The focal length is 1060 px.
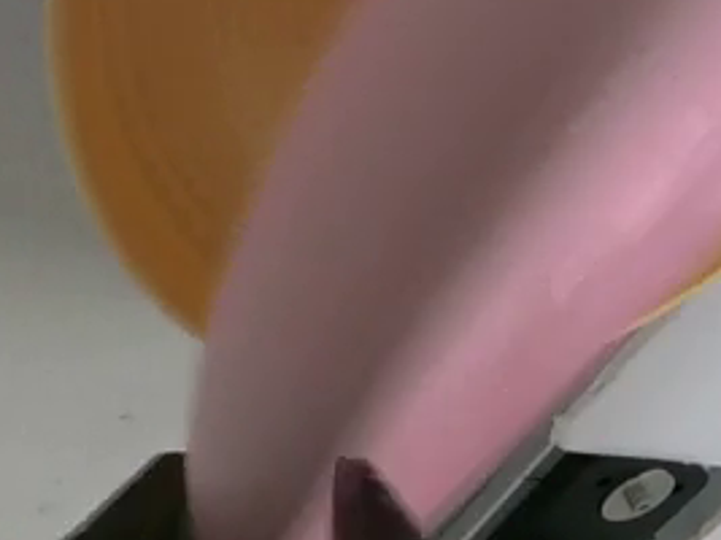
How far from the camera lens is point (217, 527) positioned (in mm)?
146

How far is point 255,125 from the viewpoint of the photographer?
219mm

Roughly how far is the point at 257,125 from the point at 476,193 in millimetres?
100

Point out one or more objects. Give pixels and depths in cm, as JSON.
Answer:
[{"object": "yellow plate", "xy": [198, 1], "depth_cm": 19.7}]

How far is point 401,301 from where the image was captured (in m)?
0.132

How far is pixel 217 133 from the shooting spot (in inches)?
8.40

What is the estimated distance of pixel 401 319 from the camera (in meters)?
0.133

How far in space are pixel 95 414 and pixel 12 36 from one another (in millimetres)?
115

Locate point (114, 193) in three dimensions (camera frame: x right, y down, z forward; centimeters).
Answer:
(-4.7, -1.4, 19.9)

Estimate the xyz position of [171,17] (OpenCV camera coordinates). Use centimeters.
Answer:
(-3.5, -4.5, 19.5)

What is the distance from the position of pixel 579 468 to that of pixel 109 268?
21.3 centimetres

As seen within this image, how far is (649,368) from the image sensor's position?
0.353 metres

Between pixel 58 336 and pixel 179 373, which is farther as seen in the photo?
pixel 179 373

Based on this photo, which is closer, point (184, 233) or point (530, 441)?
point (184, 233)

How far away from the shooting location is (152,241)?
210mm

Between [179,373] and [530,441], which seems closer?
[179,373]

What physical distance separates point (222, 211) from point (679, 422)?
0.228 meters

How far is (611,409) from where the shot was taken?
36.3 cm
